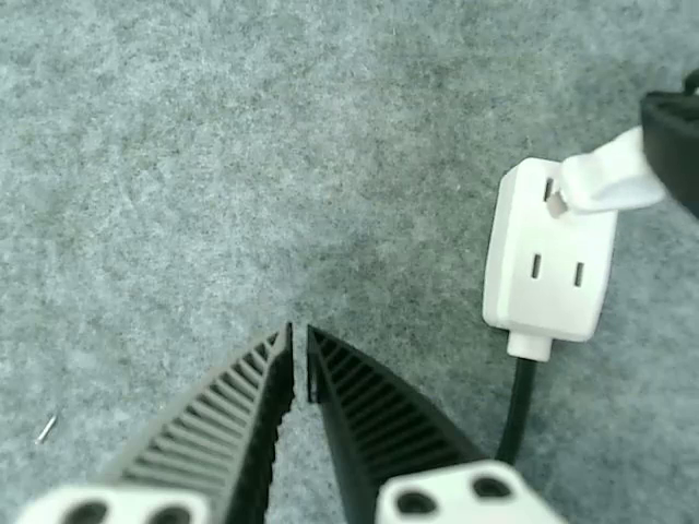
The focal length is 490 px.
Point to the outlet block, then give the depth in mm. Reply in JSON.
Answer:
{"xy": [546, 263], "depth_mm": 137}

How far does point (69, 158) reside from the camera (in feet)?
0.544

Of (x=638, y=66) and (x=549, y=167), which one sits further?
(x=638, y=66)

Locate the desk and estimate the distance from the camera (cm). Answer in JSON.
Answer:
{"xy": [165, 164], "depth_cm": 16.4}

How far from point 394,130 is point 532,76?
0.161ft

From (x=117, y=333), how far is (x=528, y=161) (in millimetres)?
136

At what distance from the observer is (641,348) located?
15.3 centimetres

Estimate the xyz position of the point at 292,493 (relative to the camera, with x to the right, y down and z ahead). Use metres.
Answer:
(-0.017, 0.071, 0.151)

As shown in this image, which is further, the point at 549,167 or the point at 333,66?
the point at 333,66

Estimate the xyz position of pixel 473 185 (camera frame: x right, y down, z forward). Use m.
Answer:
(0.041, -0.025, 0.161)

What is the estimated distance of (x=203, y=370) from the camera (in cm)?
15.6

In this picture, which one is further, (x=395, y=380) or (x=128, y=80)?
(x=128, y=80)

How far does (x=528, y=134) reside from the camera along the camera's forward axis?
16.2 cm

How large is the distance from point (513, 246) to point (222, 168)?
3.76 inches

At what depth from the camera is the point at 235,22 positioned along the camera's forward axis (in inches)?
6.69

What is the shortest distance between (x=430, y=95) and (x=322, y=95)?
36mm

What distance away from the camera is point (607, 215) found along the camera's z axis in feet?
0.448

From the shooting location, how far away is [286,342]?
11.4 centimetres

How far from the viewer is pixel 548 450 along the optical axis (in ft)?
0.491
